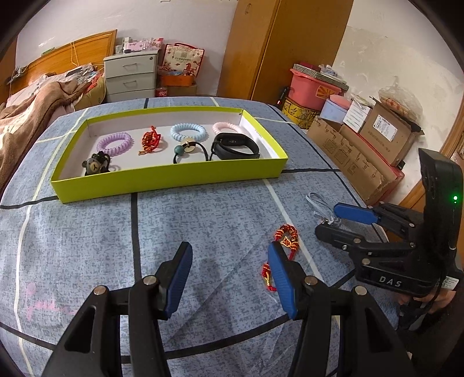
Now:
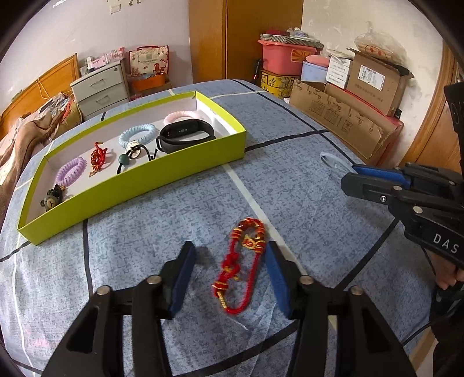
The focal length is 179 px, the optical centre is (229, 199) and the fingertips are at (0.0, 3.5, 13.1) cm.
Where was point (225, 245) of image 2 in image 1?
[265, 238]
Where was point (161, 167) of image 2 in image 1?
[217, 168]
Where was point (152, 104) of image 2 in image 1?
[202, 108]
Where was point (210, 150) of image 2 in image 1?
[257, 165]
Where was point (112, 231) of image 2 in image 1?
[169, 209]
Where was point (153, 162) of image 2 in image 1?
[211, 162]
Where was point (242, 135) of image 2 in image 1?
[283, 160]
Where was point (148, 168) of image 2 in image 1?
[205, 166]
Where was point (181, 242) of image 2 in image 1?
[232, 229]
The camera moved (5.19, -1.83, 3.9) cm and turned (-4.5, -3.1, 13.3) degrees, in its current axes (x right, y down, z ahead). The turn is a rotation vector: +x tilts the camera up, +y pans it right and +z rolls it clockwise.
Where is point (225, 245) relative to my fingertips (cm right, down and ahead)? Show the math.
Same point in image 1: (265, 238)
Lens distortion: small
Corrected for the turn = (265, 238) rotated by (4.5, 3.1, -13.3) degrees = (281, 214)
Parallax in x = 281 - 225 = 56 px
Pixels from centre = 281 - 229 = 52 px
Depth = (focal length × move right - pixels from centre × move ahead) / parallax = (179 × 5.19 - 52 × 3.9) / 56 = (929.01 - 202.8) / 56 = 726.21 / 56 = 13.0 cm
Right of the camera = (x - centre x) × depth / focal length = (225 - 229) × 13.0 / 179 = -0.3 cm
Down from the camera = (y - centre y) × depth / focal length = (245 - 199) × 13.0 / 179 = 3.3 cm
Offset = (right, down, depth) - fingertips = (-0.3, 3.3, 13.0) - (0.0, 3.5, 13.1) = (-0.3, -0.2, -0.1) cm
Would closing now pinch that exact spot? yes
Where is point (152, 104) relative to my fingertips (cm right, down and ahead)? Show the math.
Same point in image 1: (202, 108)
Lens distortion: too large to triangulate
Estimated depth ≈ 21.9 cm
Right of the camera ≈ -11.3 cm
Down from the camera ≈ -14.1 cm
Offset = (right, down, depth) - fingertips = (-11.3, -14.1, 21.9) - (0.0, 3.5, 13.1) = (-11.3, -17.6, 8.8) cm
Would closing now pinch that exact spot? no
